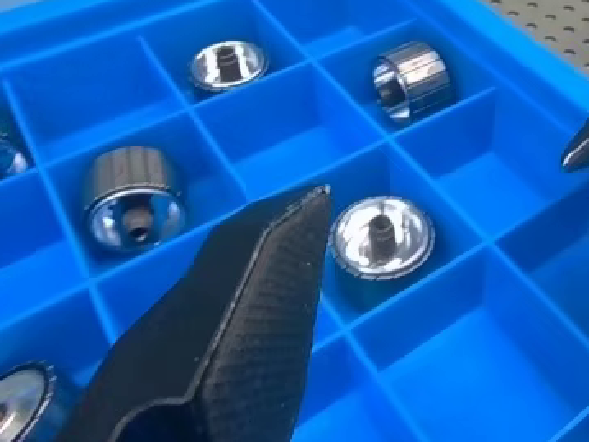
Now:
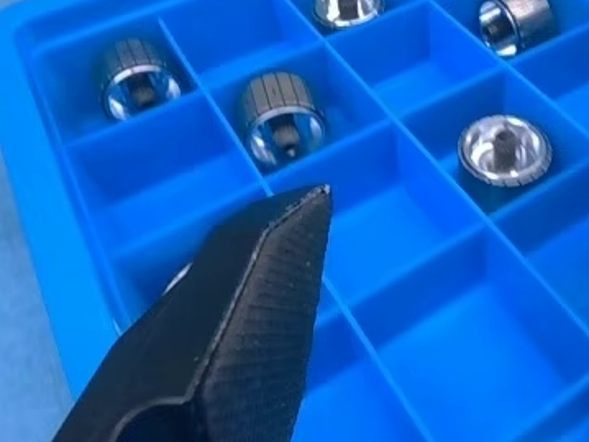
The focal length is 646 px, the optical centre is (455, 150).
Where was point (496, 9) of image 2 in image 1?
[389, 72]
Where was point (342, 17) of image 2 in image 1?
[221, 78]
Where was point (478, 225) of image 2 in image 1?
[335, 337]
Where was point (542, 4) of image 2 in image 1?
[438, 68]
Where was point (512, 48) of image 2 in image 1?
[407, 113]
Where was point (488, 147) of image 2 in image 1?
[364, 234]
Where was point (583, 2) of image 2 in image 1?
[479, 67]
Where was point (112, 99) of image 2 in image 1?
out of view
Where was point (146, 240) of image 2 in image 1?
out of view
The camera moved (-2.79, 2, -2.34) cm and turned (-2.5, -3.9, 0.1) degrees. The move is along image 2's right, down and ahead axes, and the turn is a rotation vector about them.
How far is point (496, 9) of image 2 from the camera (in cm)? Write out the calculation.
In image 1: (389, 72)
Lens distortion: small
With the camera's turn undone = (389, 72) rotated by (2.5, 3.9, -0.1) degrees = (433, 44)
Shift in x = 433 − 496 = -63 px
Pixels from centre = 433 − 455 = -22 px
Depth = (focal length × move right − pixels from centre × move ahead) ÷ shift = (646 × (-2.79) − (-22) × (-2.34)) ÷ (-63) = (-1802.34 − 51.48) ÷ (-63) = -1853.82 ÷ (-63) = 29.4 cm
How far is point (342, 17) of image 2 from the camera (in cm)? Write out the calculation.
In image 1: (221, 78)
Lens distortion: small
With the camera's turn undone = (221, 78) rotated by (2.5, 3.9, -0.1) degrees = (268, 52)
Shift in x = 268 − 342 = -74 px
Pixels from centre = 268 − 455 = -187 px
Depth = (focal length × move right − pixels from centre × move ahead) ÷ shift = (646 × (-2.79) − (-187) × (-2.34)) ÷ (-74) = (-1802.34 − 437.58) ÷ (-74) = -2239.92 ÷ (-74) = 30.3 cm
